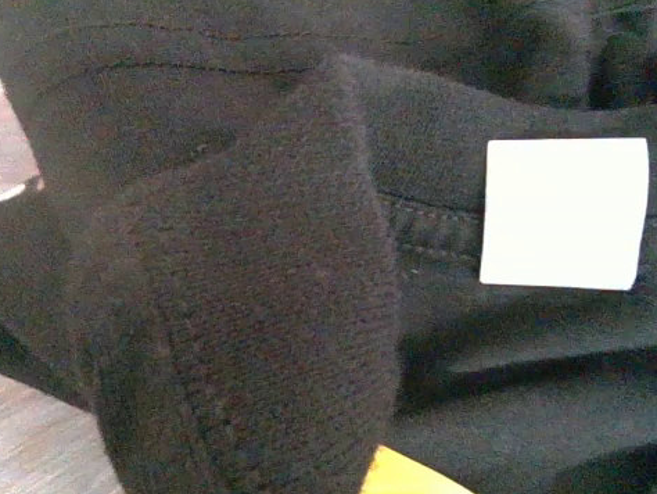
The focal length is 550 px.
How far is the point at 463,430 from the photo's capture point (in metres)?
0.118

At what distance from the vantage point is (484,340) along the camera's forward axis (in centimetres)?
11.5

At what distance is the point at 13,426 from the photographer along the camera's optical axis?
0.120 metres

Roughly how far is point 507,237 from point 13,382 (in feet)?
0.374

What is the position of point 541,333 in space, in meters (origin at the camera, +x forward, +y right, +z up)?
(0.115, 0.044, -0.018)

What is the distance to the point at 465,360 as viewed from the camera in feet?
0.383

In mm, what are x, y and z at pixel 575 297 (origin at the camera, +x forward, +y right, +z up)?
(112, 49, -10)

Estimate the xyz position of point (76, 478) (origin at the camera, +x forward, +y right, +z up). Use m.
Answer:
(0.125, -0.061, -0.056)

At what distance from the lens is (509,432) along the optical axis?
0.120 m

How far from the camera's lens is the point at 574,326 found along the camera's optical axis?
0.114m

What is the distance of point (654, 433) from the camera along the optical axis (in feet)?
0.416

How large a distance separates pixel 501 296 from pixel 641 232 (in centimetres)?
2.7

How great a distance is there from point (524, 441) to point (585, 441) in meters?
0.015

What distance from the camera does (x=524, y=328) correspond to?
115mm

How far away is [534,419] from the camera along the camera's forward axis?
0.122 meters
